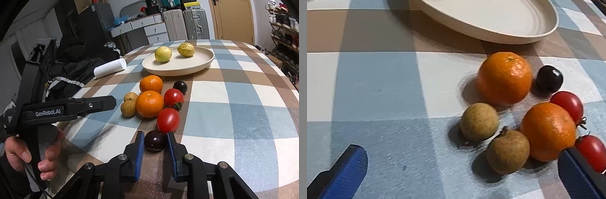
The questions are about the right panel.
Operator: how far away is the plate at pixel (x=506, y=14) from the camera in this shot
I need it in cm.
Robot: 27.3 cm
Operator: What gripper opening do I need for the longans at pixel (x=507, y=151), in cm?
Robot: 2.8 cm
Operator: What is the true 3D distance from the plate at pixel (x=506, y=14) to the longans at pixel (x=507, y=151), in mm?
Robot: 191 mm
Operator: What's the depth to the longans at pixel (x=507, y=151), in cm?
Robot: 12.9 cm
